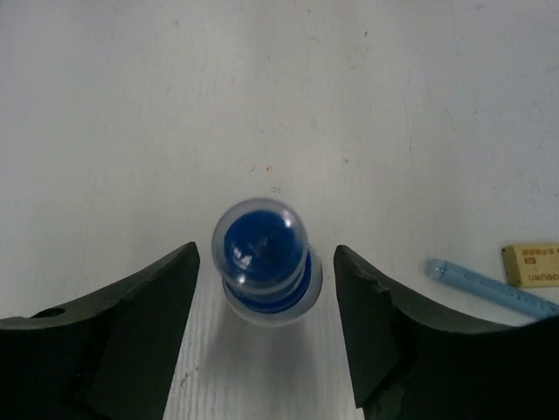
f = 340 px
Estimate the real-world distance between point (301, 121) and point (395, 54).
approx. 79 mm
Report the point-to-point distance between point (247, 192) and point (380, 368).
approx. 133 mm
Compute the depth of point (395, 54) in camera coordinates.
approx. 222 mm
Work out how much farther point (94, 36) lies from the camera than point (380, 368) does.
approx. 151 mm
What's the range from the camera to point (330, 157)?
approx. 204 mm
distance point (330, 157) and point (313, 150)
approx. 11 mm
